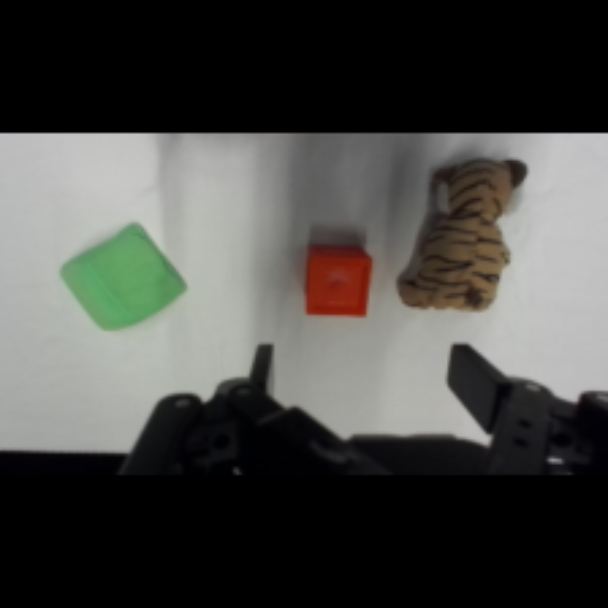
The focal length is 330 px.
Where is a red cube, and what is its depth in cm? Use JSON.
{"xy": [337, 278], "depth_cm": 29.2}
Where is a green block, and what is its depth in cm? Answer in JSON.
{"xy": [123, 278], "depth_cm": 31.3}
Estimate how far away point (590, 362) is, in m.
0.382
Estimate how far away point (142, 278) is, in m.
0.323
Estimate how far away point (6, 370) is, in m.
0.385
